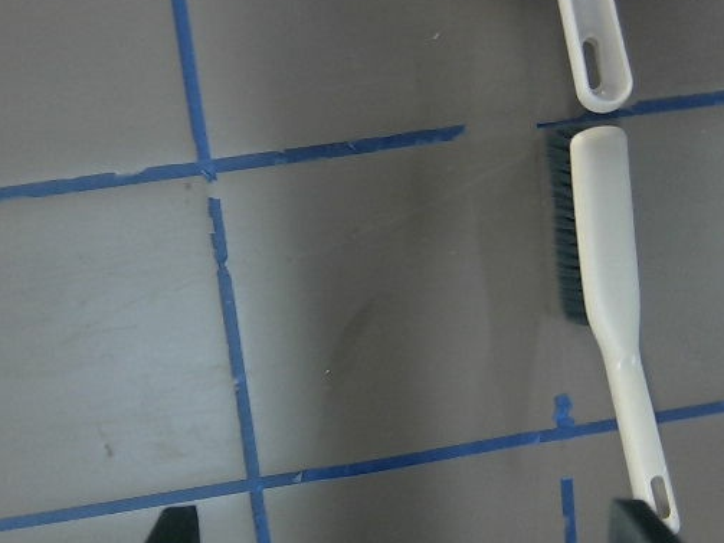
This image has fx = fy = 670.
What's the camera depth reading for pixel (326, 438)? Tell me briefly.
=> Depth: 50.4 cm.
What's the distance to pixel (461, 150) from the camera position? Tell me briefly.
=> About 48.3 cm from the camera.
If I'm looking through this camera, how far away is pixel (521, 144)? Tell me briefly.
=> Close to 48.7 cm.
